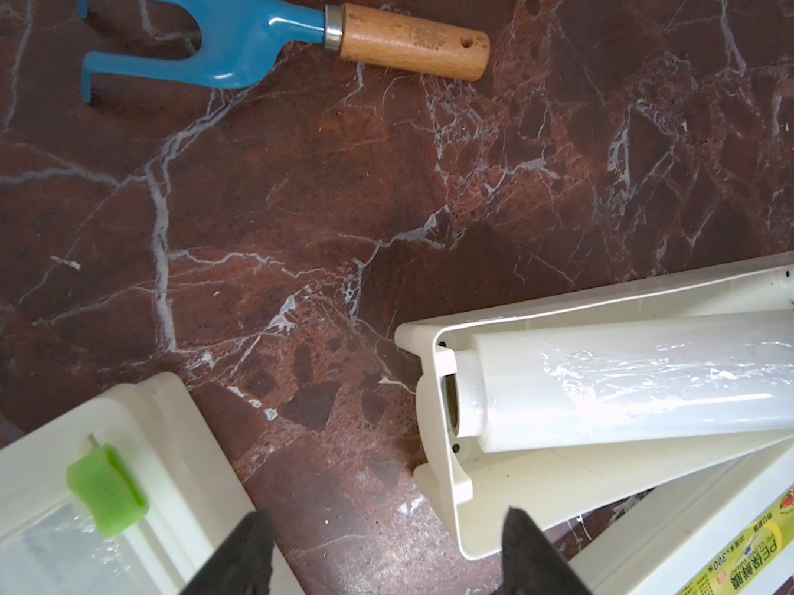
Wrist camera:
How far off is the plastic wrap roll from whoever took this picture?
It's about 173 mm away.
In this image, which is closer: the wooden handle or the yellow-green label?
Looks like the wooden handle.
